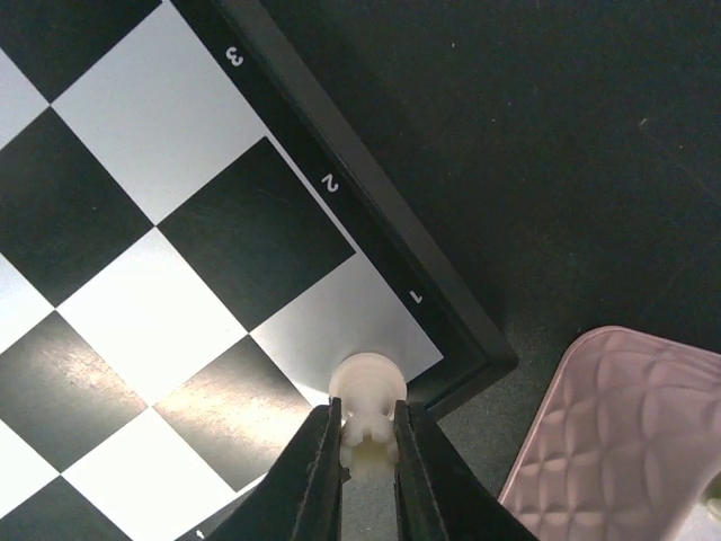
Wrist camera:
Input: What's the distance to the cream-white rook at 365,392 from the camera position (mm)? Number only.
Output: 95
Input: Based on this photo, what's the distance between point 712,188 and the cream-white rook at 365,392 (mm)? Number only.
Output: 102
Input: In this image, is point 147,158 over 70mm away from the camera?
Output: Yes
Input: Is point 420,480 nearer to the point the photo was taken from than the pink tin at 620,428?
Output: Yes
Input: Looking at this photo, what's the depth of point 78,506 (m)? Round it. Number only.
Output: 0.11
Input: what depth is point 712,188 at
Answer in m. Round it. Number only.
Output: 0.11
